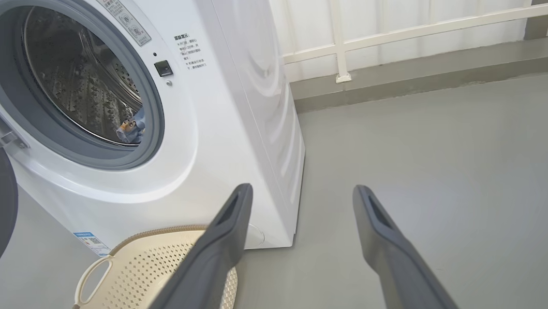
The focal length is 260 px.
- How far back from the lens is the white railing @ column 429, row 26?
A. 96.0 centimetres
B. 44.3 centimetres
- A
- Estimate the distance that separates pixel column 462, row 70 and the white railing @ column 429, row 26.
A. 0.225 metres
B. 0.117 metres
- A
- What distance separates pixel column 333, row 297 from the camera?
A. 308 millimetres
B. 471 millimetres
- B
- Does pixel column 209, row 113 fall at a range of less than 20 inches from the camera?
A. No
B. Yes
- B
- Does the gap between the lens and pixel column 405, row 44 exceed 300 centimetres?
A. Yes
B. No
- B
